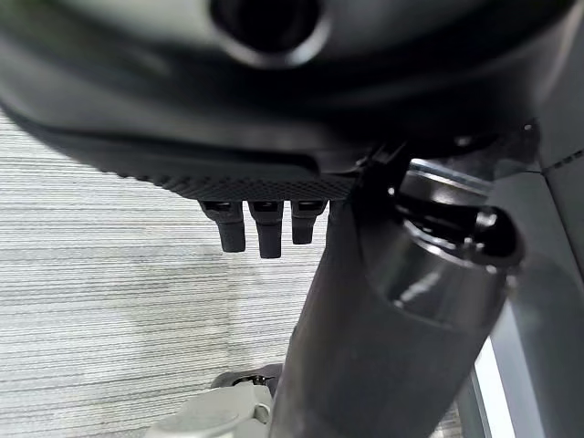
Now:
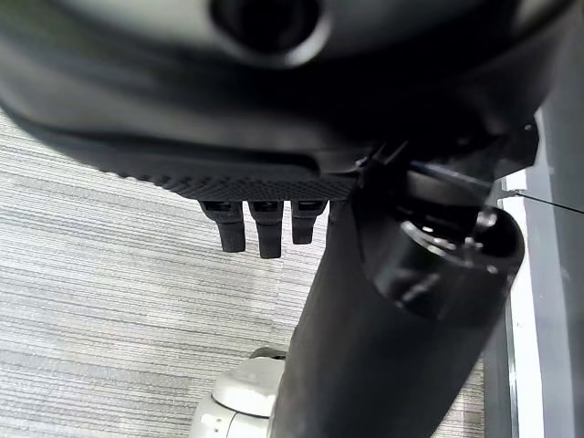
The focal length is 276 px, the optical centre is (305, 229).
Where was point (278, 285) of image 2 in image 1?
[227, 304]
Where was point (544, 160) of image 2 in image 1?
hidden
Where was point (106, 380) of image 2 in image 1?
out of view
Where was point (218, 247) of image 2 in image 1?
[152, 281]
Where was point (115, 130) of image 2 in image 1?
on the gripper
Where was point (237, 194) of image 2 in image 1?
on the gripper
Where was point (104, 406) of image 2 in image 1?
out of view
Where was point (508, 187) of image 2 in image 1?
hidden
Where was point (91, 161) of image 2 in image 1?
on the gripper
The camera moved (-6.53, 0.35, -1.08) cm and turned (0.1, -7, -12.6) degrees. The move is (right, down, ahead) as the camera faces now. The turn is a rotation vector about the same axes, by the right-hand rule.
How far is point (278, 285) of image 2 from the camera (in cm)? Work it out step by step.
Same point in image 1: (227, 304)
Lens distortion: small
With the camera's turn undone = (227, 304) rotated by (-0.1, 7, 12.6) degrees = (248, 288)
Shift in x = 248 - 278 = -30 px
Pixels from centre = 248 - 305 = -57 px
Depth = (focal length × move right - pixels from centre × move ahead) / shift = (276 × (-6.53) - (-57) × (-1.08)) / (-30) = (-1802.28 - 61.56) / (-30) = -1863.84 / (-30) = 62.1 cm
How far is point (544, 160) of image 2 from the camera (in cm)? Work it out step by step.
Same point in image 1: hidden, so can't triangulate
Depth by eye ≈ 59.7 cm
